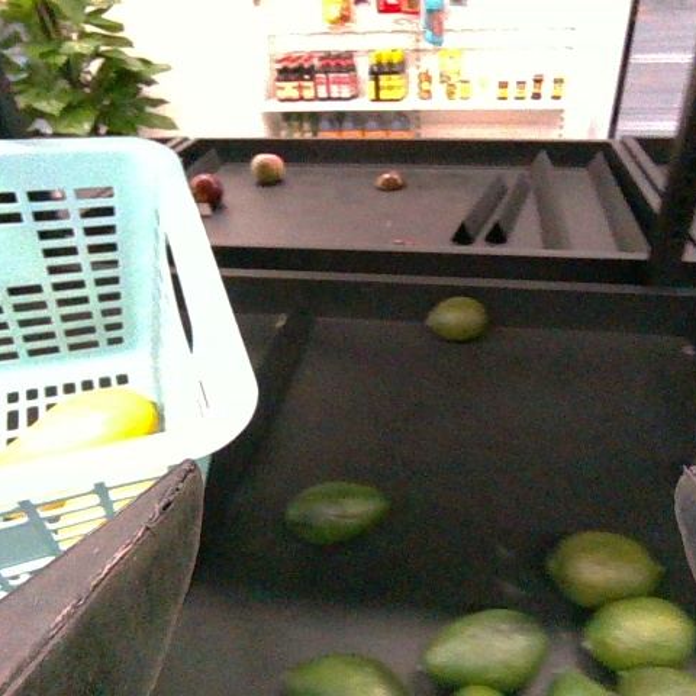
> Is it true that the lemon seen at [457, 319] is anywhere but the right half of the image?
no
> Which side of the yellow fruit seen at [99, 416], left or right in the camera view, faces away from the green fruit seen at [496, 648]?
left
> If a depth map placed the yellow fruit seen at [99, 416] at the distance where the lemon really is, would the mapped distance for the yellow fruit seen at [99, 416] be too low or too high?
too high
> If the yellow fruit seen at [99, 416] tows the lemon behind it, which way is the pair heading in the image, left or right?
left
